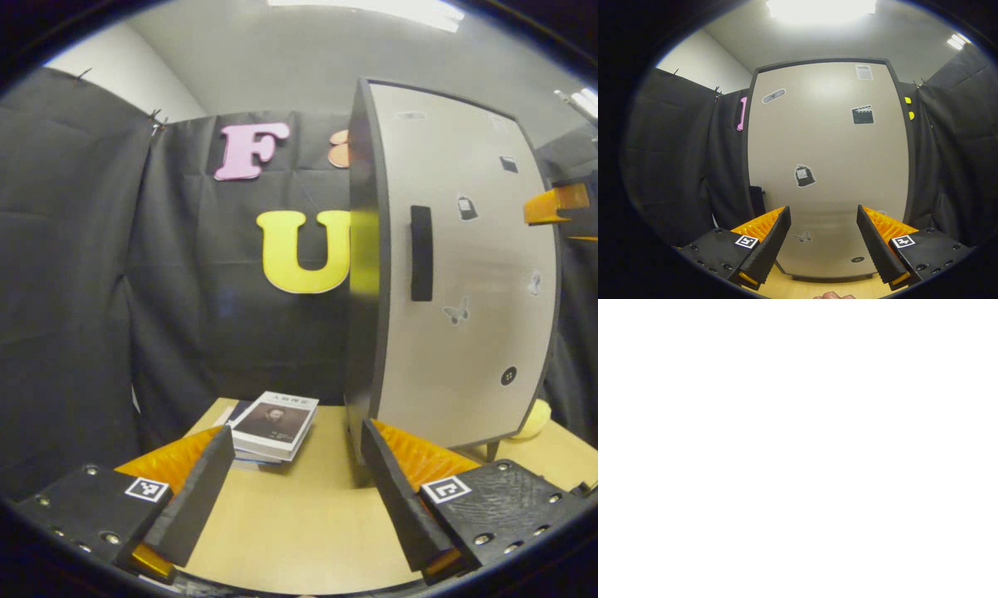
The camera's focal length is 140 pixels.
Guess how far the door at pixel (827, 166) is from the lens. A rough figure will do.
18 centimeters
What's the camera's distance to the handle at pixel (758, 200)? A rough figure will do.
19 centimeters
Pixel (772, 135) and pixel (892, 136): which is further from the camera?
pixel (772, 135)
What margin of depth does pixel (782, 83) have over pixel (903, 124)? A rough figure will do.
6 centimeters
What's the depth to pixel (815, 138)? A rough figure will do.
19 centimeters
